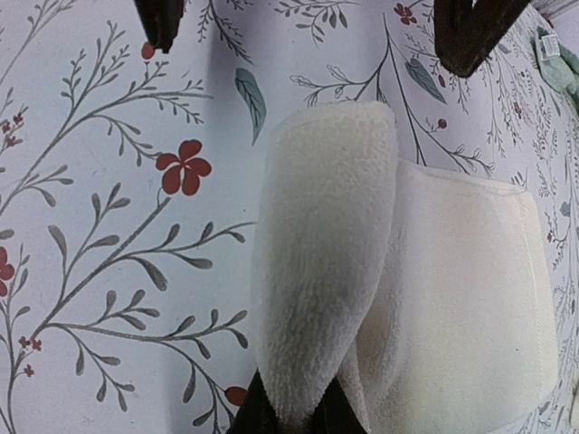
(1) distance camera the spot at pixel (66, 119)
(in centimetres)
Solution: 8.5cm
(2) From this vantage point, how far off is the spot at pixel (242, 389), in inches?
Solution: 3.8in
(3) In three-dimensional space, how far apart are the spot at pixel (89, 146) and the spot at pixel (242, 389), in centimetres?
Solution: 9.9cm
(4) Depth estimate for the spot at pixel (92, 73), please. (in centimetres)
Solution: 8.9cm
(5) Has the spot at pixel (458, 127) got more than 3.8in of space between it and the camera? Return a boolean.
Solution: true
